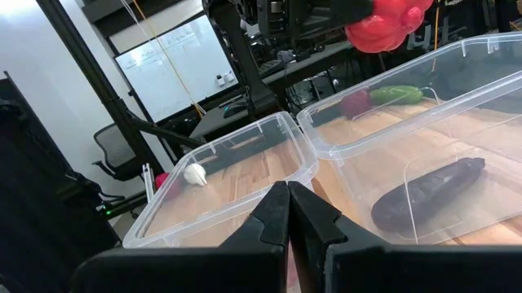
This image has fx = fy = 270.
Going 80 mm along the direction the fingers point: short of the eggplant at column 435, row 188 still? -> Yes
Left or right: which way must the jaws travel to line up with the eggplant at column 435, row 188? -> right
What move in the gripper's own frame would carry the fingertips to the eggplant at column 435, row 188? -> Right: 139 mm / down: 61 mm / forward: 111 mm
